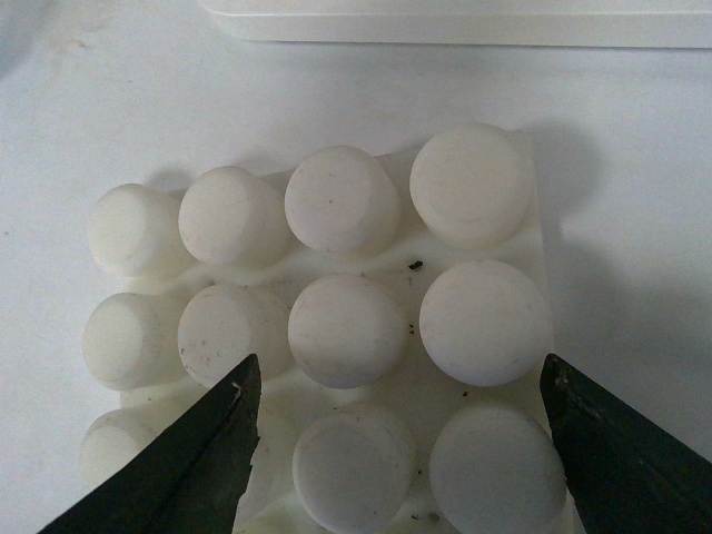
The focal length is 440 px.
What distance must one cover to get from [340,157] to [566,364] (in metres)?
0.069

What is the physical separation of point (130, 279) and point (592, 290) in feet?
0.442

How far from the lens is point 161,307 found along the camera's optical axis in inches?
5.14

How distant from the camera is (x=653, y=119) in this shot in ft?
0.361

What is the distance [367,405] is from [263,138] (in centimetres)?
9.1

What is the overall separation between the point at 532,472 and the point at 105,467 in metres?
0.110

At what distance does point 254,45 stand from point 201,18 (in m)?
0.026

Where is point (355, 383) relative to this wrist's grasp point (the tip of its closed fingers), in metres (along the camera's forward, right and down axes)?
(0.002, -0.008, 0.003)

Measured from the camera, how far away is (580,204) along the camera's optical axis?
112 mm

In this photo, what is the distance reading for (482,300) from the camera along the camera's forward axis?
0.305 feet

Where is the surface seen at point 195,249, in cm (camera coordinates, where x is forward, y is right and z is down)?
(12.4, -4.5, -0.6)

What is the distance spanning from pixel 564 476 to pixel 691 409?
42 mm

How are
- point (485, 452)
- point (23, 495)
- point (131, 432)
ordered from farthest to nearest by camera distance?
point (23, 495), point (131, 432), point (485, 452)

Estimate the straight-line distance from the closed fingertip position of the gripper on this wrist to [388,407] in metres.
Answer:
0.016

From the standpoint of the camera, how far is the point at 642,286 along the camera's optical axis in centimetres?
10.7

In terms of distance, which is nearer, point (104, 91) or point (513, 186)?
point (513, 186)

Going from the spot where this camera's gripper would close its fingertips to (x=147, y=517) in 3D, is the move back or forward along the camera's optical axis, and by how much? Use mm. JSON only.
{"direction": "back", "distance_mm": 42}

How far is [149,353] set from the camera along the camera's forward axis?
12.3cm

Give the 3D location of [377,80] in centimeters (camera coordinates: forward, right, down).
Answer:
(13.4, 0.6, -5.8)

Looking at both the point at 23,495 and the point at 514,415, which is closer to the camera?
the point at 514,415

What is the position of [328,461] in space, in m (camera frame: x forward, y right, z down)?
(0.100, -0.006, 0.043)

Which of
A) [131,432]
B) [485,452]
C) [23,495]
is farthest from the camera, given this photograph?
[23,495]

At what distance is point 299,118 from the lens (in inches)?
5.58

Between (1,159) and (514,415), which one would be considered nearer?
(514,415)

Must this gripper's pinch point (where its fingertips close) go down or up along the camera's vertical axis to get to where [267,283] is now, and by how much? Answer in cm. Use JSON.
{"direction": "up", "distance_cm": 1.9}

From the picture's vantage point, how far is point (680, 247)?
106 mm

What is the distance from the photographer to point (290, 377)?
119 mm
